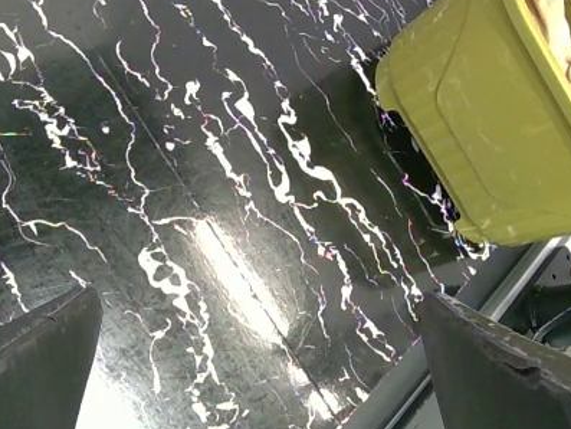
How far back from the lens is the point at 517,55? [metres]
roughly 0.426m

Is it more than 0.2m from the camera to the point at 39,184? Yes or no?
yes

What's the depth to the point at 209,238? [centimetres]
roughly 42.1cm

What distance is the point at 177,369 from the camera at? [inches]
roughly 15.0in

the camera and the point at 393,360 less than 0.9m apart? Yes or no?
yes

